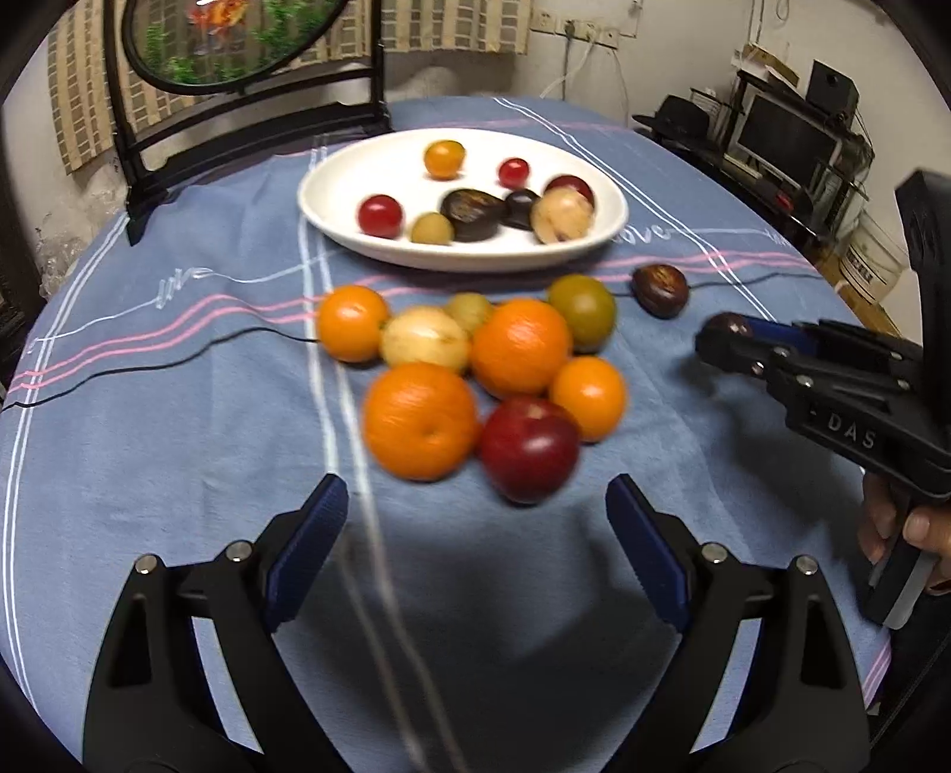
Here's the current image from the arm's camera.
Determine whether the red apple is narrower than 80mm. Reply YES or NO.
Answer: YES
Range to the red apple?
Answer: 118mm
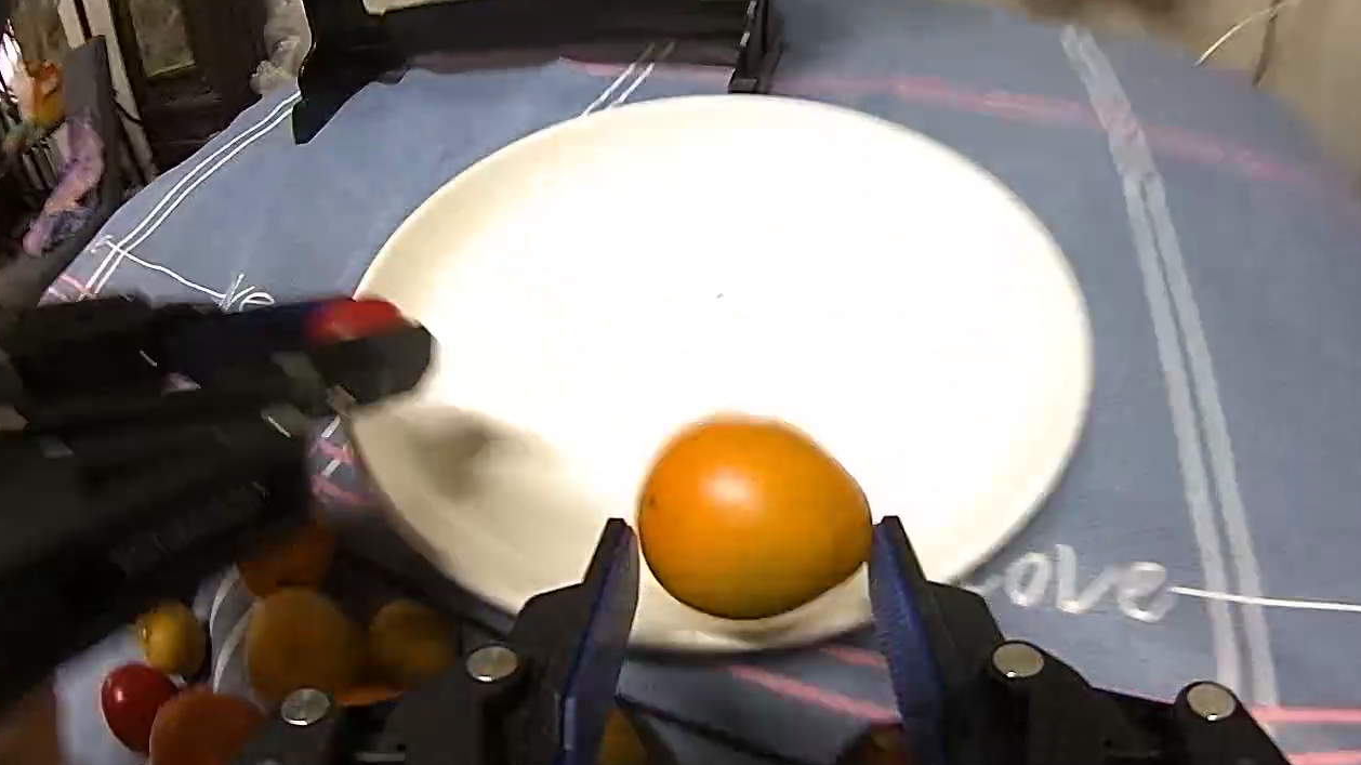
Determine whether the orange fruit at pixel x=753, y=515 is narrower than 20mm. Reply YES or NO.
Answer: NO
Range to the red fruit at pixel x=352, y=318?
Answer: 144mm
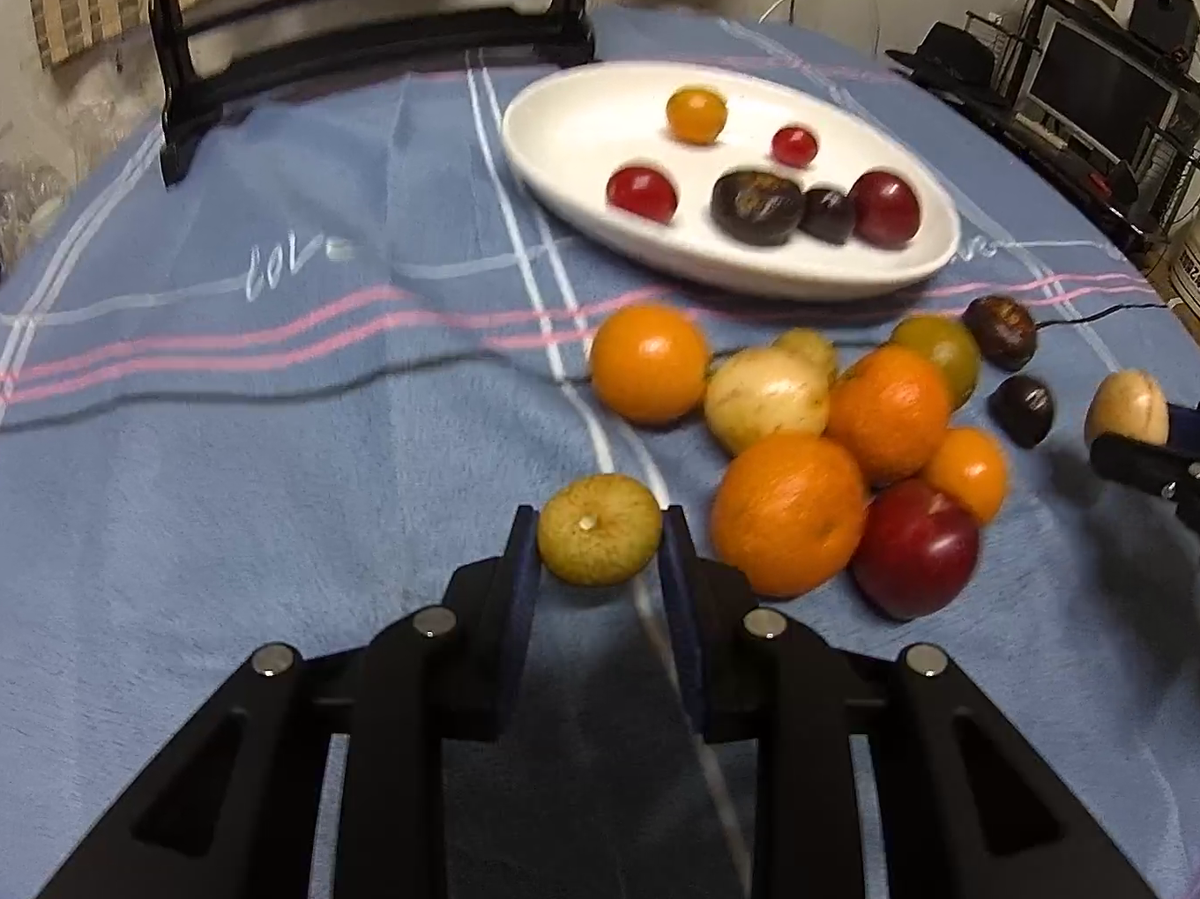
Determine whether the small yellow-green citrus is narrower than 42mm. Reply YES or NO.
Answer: YES
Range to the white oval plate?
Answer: 291mm
